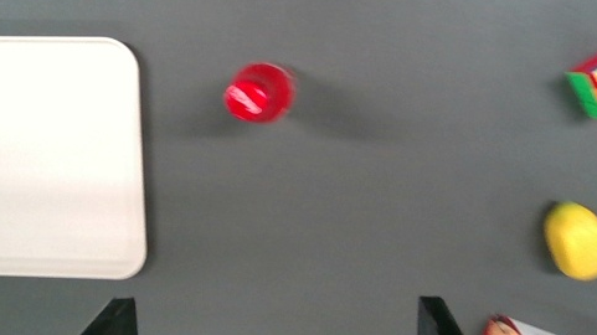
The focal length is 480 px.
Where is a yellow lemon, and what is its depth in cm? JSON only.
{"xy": [576, 235], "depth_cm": 48.0}
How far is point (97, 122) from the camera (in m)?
0.517
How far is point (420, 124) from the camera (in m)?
0.512
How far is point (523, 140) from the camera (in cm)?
51.2
